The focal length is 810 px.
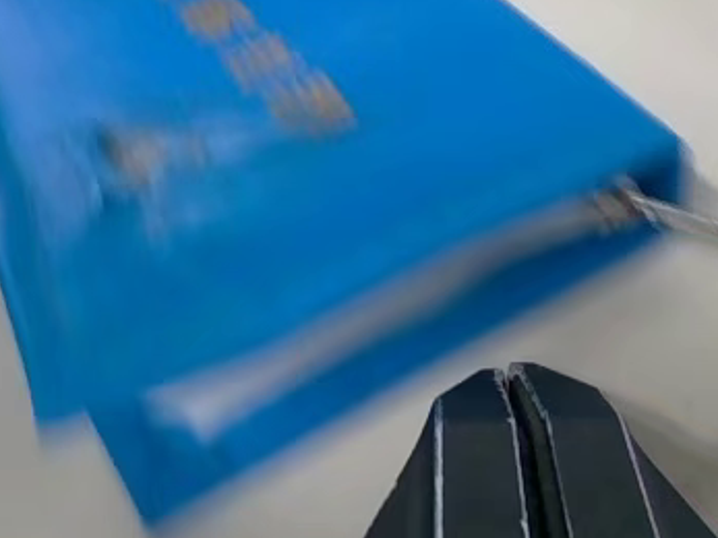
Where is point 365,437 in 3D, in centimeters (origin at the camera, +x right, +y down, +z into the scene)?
(0.1, 2.2, 10.3)

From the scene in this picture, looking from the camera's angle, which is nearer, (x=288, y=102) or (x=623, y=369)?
(x=623, y=369)

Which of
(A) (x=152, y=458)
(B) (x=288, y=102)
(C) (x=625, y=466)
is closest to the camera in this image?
(C) (x=625, y=466)

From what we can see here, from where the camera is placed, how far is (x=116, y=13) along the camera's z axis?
15.5cm

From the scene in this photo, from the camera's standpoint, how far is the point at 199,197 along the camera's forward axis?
11.6 cm

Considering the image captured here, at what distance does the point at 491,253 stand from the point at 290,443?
0.037m

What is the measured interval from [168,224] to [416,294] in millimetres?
35

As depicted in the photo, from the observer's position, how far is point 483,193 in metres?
0.110

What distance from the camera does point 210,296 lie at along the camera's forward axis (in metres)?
0.106

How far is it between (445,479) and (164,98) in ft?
0.276

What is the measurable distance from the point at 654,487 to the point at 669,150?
0.054 metres

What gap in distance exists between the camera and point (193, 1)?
6.07 inches

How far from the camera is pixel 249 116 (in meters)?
0.127

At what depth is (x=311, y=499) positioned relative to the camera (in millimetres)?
99

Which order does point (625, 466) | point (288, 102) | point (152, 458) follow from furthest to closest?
1. point (288, 102)
2. point (152, 458)
3. point (625, 466)

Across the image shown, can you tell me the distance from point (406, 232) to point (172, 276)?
31 mm

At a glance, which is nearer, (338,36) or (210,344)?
(210,344)

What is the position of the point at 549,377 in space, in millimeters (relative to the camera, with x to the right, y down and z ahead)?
(23, 13, 95)

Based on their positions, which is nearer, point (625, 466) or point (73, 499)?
point (625, 466)

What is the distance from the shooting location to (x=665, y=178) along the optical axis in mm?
110

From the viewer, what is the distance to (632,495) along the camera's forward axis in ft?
0.226

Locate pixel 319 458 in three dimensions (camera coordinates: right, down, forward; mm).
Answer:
(-5, 24, 102)

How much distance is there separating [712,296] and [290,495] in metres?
0.061
